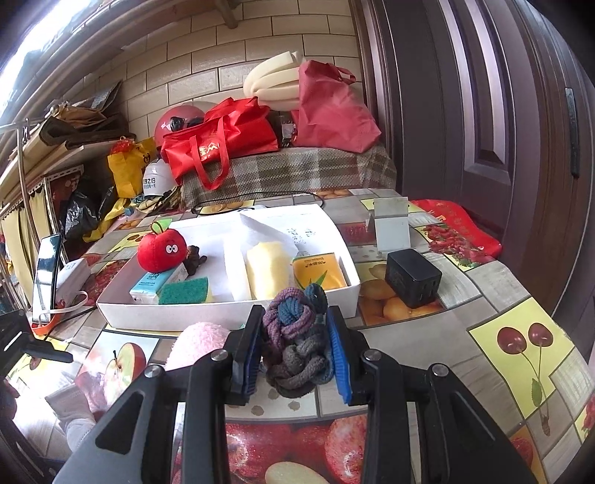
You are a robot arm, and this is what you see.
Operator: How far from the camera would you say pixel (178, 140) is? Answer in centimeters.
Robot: 64.9 cm
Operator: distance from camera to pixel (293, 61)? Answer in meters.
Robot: 0.560 m
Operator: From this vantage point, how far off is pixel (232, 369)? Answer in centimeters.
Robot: 7.1 cm
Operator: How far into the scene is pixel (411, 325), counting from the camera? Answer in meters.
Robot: 0.194 m
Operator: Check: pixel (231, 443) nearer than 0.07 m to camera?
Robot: No
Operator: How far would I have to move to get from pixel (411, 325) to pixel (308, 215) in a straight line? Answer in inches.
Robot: 10.7 in
